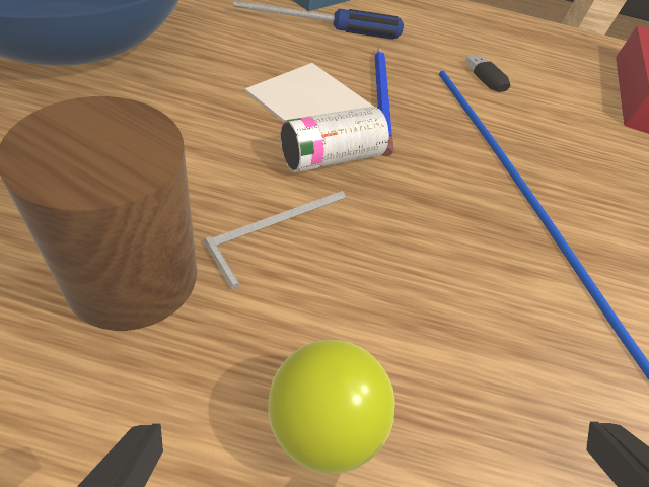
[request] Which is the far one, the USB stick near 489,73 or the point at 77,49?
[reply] USB stick near 489,73
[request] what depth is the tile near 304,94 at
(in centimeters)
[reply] 28.1
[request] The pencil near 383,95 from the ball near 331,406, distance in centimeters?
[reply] 20.8
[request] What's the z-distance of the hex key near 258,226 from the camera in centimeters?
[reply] 21.1
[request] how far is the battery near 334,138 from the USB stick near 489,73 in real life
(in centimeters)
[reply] 15.3
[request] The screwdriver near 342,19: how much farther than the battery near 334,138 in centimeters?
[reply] 10.2
